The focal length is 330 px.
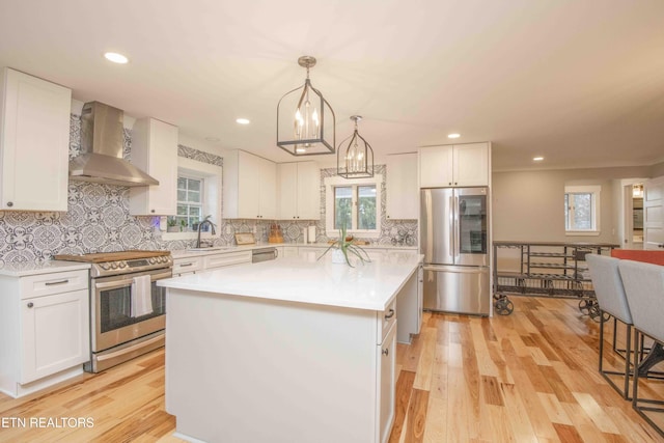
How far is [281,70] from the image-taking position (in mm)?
2316

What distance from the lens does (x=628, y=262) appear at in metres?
2.14

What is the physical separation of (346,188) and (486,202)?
233cm

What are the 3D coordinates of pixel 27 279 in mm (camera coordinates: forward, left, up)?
(2244, 2079, -397)

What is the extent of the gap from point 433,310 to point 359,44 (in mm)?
3658

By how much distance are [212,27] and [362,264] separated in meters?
1.93

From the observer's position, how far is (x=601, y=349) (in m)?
2.60

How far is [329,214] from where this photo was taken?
5793 millimetres

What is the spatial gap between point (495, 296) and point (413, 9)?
4.15 meters

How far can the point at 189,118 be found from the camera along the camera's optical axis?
11.2 feet

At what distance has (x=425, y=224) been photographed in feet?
14.9

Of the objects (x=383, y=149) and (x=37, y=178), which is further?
(x=383, y=149)

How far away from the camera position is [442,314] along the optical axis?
446 cm

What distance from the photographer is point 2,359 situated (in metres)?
2.32

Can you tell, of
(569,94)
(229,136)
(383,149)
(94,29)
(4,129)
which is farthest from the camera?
(383,149)

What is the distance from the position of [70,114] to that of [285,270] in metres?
2.24

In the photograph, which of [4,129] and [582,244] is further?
[582,244]

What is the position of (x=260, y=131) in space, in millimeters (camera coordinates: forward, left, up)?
(3873, 837, 1064)

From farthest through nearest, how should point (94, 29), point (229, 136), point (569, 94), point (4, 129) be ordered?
point (229, 136), point (569, 94), point (4, 129), point (94, 29)

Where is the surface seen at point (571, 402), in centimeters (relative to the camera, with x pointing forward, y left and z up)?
(221, -161, -121)

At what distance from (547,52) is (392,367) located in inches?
84.1

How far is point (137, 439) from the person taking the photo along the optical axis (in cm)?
182

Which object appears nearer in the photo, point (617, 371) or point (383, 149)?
point (617, 371)
